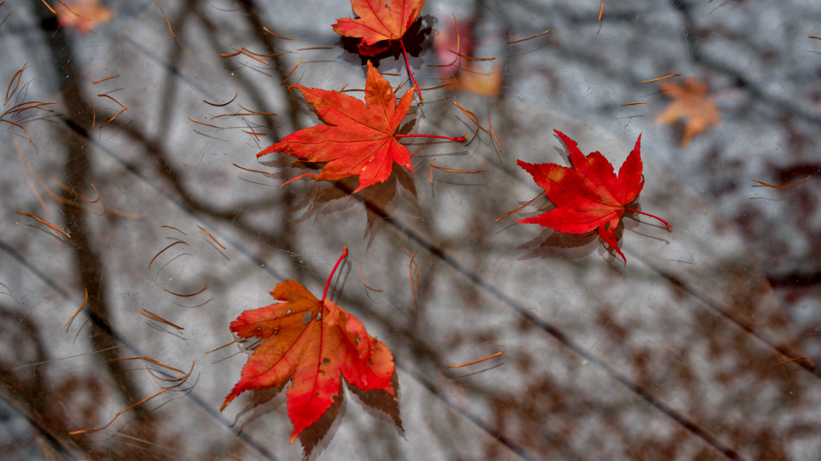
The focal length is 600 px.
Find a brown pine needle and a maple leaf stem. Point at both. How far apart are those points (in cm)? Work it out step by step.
Brown pine needle: pixel (139, 403), depth ≈ 22.5 cm
Maple leaf stem: pixel (438, 137), depth ≈ 23.3 cm
Gap in the image plane ≈ 14.9 cm
Depth gap = 23.3 - 22.5 = 0.8 cm
Total distance = sqrt(gap in the image plane^2 + depth gap^2) = sqrt(14.9^2 + 0.8^2) = 14.9 cm
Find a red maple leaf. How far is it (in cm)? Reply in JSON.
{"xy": [354, 132], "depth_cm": 21.5}
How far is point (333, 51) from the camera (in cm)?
24.1
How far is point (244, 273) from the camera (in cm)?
23.0
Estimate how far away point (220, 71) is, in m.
0.241
